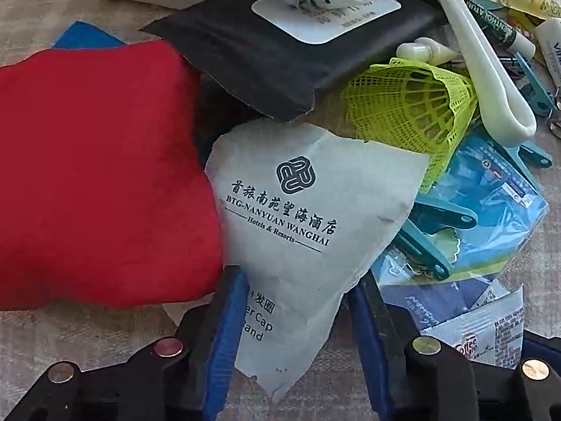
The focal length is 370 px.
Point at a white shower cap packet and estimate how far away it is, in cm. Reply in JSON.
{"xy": [312, 203], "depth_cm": 10.9}
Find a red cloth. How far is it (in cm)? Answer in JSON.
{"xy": [75, 190], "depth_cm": 9.7}
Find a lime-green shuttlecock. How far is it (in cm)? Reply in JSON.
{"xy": [416, 106], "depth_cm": 13.8}
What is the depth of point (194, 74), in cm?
12.0
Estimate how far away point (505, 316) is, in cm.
12.8
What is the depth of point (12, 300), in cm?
9.6
